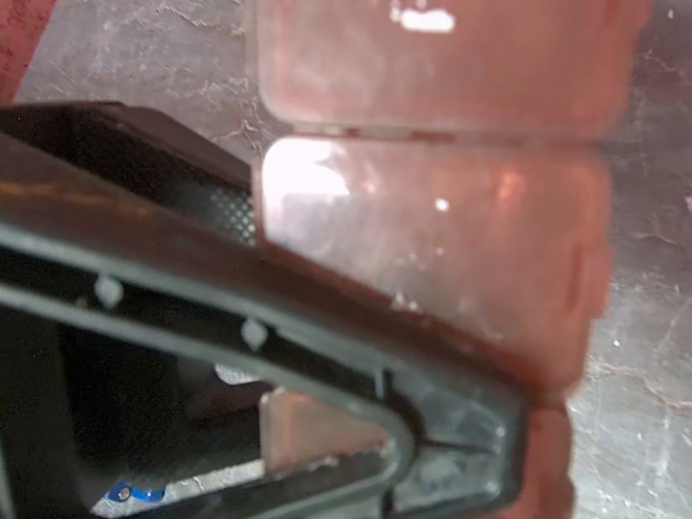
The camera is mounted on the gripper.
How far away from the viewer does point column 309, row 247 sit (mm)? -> 69
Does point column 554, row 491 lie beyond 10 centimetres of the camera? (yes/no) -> no
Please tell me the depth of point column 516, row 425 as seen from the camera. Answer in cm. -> 6.4
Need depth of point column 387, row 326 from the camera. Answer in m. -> 0.066
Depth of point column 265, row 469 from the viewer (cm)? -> 7.9
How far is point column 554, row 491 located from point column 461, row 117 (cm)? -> 4.4
